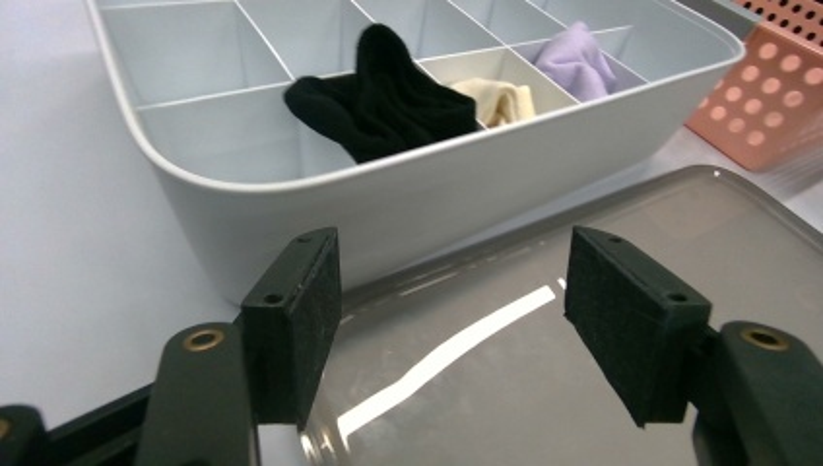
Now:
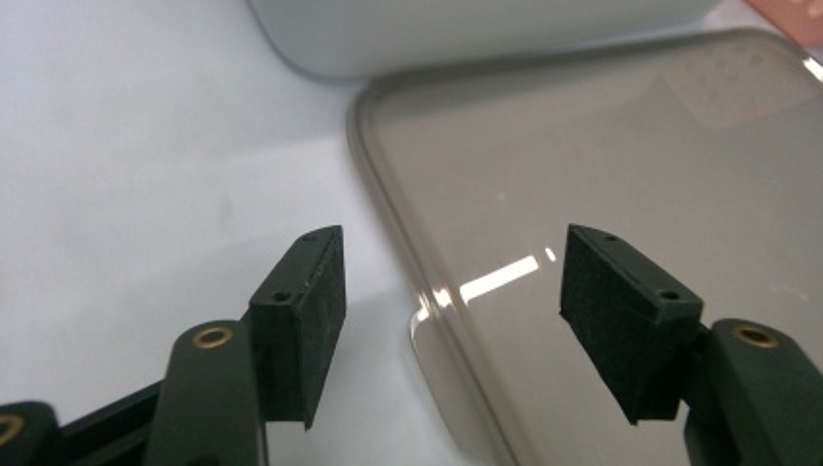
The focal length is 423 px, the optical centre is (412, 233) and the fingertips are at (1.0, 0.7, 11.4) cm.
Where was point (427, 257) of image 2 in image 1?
out of view
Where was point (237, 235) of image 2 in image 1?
out of view
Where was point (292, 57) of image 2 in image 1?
[226, 293]
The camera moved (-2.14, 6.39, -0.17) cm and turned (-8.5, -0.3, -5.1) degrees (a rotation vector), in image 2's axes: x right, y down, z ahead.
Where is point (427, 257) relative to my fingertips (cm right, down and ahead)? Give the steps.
In image 1: out of view, so can't triangulate
Depth ≈ 14.4 cm
Right of the camera = (x - centre x) × depth / focal length = (427 - 412) × 14.4 / 423 = 0.5 cm
Down from the camera = (y - centre y) × depth / focal length = (257 - 233) × 14.4 / 423 = 0.8 cm
From the fingertips = (right, down, depth) - fingertips = (0.5, 0.8, 14.4) - (1.0, 0.7, 11.4) = (-0.5, 0.1, 3.0) cm
Between the fingers? no
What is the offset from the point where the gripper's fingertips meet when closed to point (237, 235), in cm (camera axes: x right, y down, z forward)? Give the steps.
In image 1: out of view, so can't triangulate
Depth ≈ 13.4 cm
Right of the camera = (x - centre x) × depth / focal length = (237 - 412) × 13.4 / 423 = -5.5 cm
Down from the camera = (y - centre y) × depth / focal length = (235 - 233) × 13.4 / 423 = 0.1 cm
From the fingertips = (right, down, depth) - fingertips = (-5.5, 0.1, 13.4) - (1.0, 0.7, 11.4) = (-6.5, -0.6, 2.0) cm
Between the fingers? no
